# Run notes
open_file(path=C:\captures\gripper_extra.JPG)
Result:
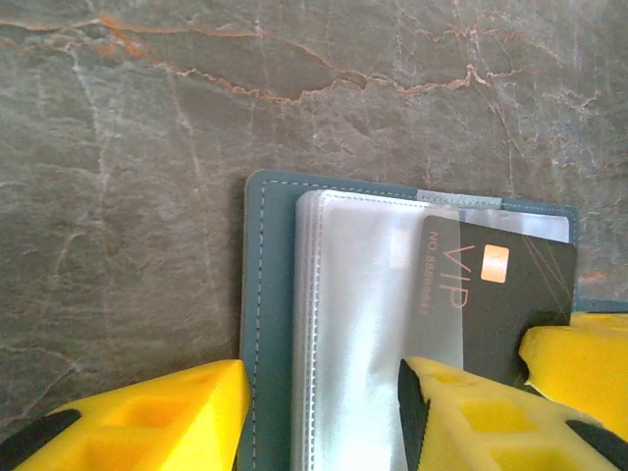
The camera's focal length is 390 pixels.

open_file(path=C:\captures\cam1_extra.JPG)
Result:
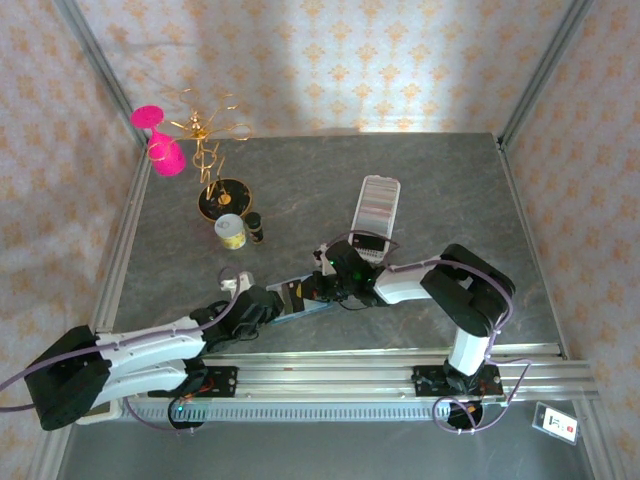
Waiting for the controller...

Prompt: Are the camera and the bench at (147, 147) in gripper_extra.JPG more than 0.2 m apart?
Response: no

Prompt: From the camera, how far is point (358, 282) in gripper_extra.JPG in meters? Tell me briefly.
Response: 0.103 m, roughly.

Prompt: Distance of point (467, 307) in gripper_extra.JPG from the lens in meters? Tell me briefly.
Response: Maybe 0.117 m.

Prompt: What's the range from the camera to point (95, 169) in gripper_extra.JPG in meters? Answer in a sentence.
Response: The camera is 0.081 m from point (95, 169) in gripper_extra.JPG.

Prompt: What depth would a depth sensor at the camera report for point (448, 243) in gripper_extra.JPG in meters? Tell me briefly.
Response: Roughly 0.116 m from the viewpoint.

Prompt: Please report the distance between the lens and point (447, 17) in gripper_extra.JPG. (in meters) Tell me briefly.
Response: Roughly 0.142 m from the viewpoint.

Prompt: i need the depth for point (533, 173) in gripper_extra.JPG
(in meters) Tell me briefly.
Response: 0.169 m.

